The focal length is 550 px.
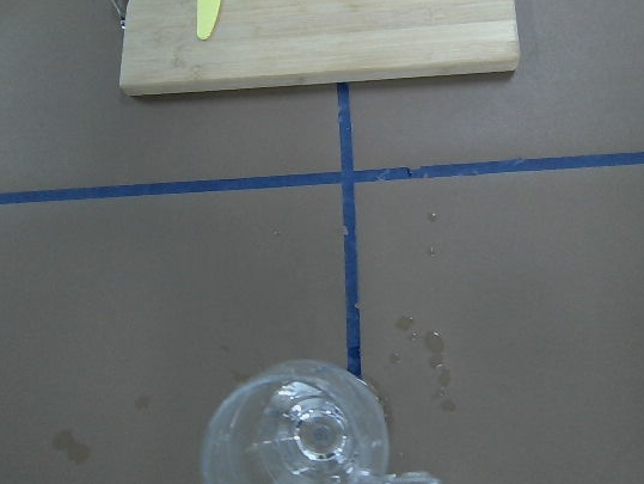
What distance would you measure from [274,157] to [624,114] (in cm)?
27.9

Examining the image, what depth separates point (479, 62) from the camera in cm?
43.4

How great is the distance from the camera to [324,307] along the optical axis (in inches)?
16.47

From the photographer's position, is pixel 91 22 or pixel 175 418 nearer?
pixel 175 418

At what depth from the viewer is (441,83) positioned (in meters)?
0.450

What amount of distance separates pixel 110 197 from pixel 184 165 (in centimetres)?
6.7

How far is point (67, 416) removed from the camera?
0.425 m

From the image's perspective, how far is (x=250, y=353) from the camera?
0.418m

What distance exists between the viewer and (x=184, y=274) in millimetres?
441

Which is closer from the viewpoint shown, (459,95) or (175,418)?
(175,418)

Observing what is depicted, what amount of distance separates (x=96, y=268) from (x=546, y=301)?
35.0 cm

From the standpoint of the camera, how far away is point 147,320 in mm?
435

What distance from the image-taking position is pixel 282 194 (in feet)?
1.461

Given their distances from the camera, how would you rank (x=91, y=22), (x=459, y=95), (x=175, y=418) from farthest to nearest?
(x=91, y=22)
(x=459, y=95)
(x=175, y=418)

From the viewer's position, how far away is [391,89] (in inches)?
17.91

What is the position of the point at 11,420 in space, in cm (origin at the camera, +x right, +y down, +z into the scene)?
(-23.6, 13.6, 43.1)

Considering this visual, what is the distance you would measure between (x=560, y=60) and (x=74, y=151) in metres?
0.413

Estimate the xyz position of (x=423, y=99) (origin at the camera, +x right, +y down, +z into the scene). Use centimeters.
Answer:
(8.3, -11.6, 44.9)

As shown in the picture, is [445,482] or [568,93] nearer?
[445,482]

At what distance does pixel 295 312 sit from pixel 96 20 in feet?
1.080

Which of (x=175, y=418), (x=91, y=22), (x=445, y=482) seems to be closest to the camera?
(x=445, y=482)

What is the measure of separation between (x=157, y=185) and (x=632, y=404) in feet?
1.297

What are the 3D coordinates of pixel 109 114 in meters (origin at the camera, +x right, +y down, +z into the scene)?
(-0.184, -0.111, 0.487)
